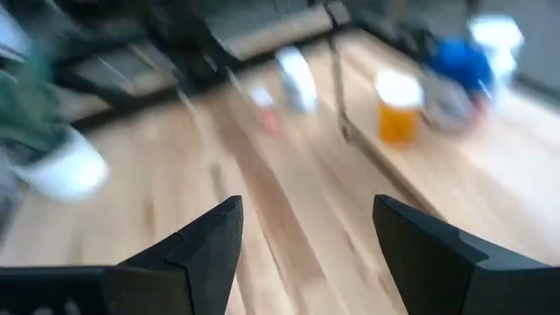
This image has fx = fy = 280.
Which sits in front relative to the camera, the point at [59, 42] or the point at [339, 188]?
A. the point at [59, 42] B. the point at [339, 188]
B
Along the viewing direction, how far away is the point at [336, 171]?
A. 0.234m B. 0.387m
B
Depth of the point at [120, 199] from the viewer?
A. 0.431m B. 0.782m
A
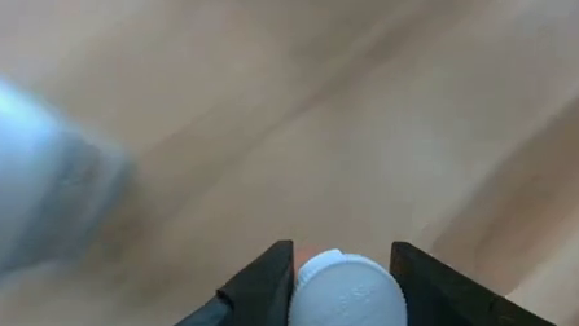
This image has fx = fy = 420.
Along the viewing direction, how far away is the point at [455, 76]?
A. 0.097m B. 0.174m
B
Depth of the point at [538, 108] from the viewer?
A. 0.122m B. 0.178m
B
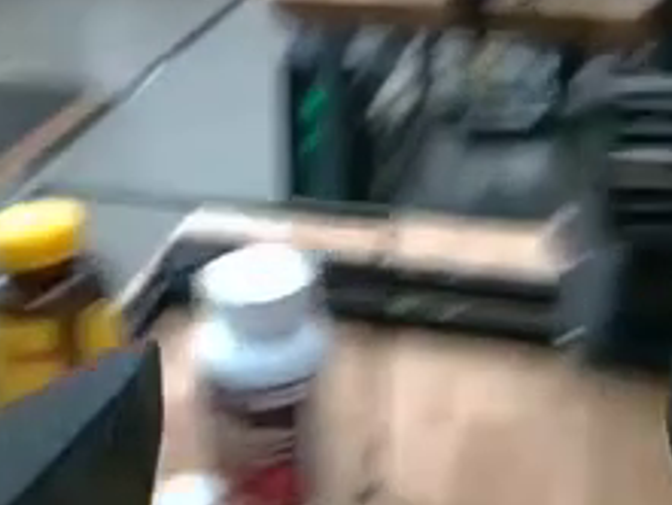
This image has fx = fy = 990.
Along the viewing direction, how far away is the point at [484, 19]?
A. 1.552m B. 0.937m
A
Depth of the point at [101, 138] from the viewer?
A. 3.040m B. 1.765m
A
